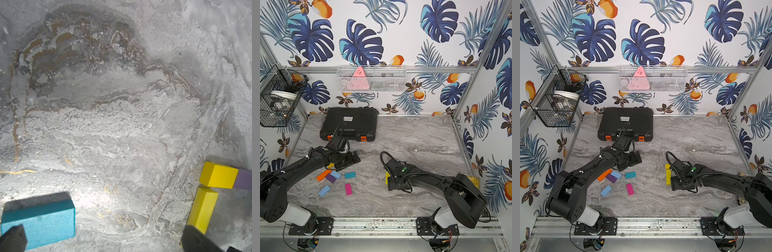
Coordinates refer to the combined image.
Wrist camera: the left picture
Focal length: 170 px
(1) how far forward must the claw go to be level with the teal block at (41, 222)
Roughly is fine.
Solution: 0.04 m from the fingertips.
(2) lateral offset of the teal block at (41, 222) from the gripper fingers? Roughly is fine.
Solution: That's 0.05 m left.
